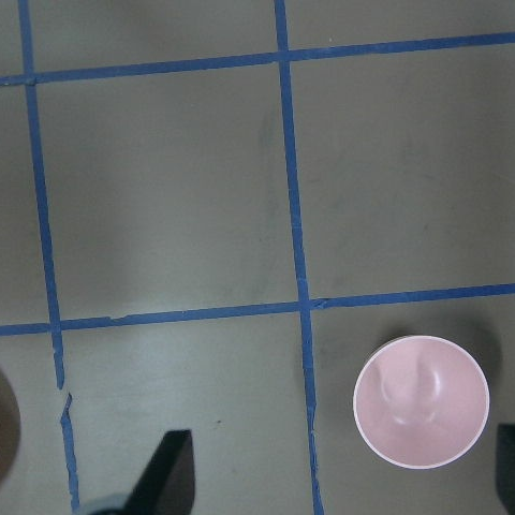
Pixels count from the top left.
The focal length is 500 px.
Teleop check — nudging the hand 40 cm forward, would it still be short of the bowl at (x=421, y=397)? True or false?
False
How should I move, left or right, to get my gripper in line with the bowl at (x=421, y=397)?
right
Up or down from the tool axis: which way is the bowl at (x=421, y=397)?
Down
